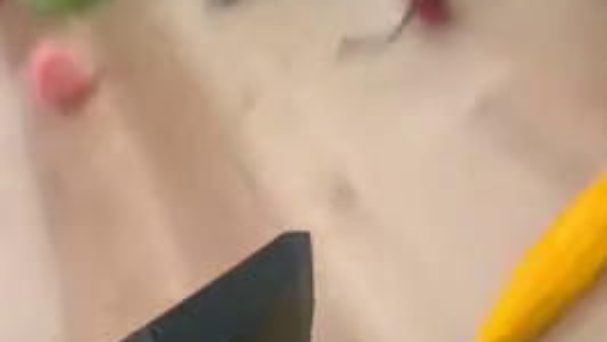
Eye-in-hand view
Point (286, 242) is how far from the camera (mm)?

About 103 mm.

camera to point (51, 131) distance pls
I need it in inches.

Estimated at 14.0 in.

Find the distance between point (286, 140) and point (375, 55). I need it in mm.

Somewhere around 48 mm.

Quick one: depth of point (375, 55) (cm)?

Its depth is about 28.6 cm.

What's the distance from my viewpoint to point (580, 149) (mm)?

It's about 214 mm away.

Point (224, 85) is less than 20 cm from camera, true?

no

